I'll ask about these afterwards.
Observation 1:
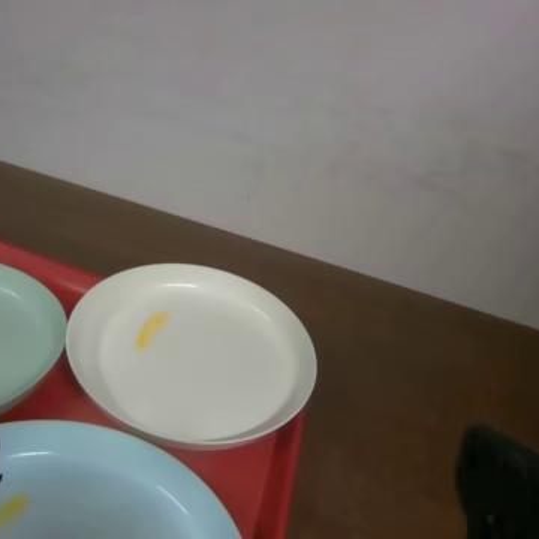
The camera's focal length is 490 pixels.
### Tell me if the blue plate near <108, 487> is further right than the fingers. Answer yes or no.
No.

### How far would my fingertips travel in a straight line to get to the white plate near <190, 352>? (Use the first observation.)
About 29.2 centimeters.

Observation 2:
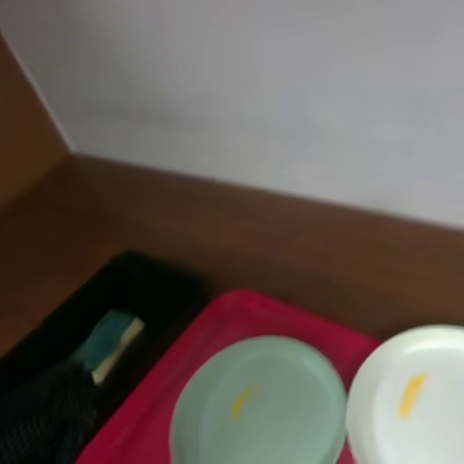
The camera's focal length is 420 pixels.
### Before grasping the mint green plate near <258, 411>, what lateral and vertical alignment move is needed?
Left: 3.2 centimeters, down: 29.5 centimeters.

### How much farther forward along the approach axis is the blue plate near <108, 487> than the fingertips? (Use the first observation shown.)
About 12.5 centimeters.

